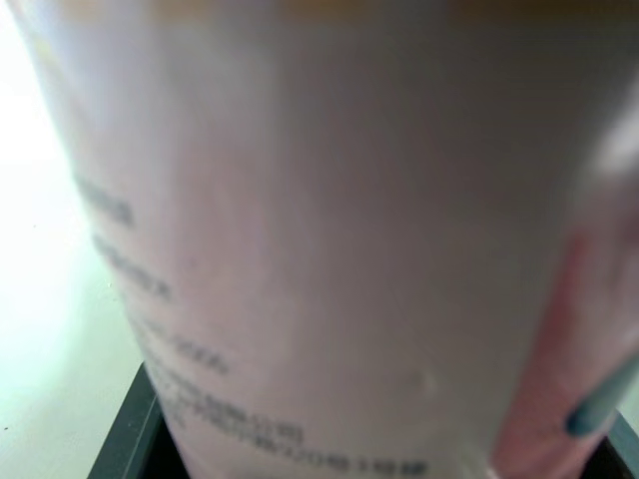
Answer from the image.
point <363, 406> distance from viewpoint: 9.3cm
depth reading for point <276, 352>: 9.2cm
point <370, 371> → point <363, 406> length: 0.8cm
